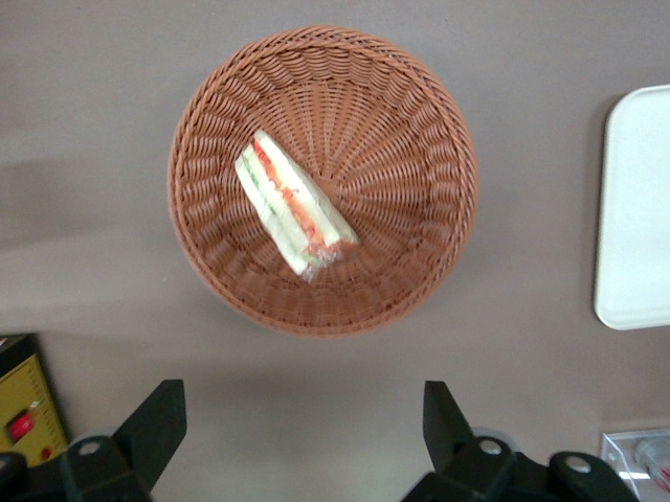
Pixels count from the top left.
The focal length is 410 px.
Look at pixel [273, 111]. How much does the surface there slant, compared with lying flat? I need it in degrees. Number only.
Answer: 6
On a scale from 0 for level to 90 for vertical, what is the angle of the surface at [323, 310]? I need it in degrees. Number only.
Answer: 54
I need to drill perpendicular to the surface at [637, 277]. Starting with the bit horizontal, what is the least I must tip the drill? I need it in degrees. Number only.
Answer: 90
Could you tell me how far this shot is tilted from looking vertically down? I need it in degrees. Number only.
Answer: 16
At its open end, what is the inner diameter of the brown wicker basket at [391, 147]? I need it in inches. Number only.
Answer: 10.7
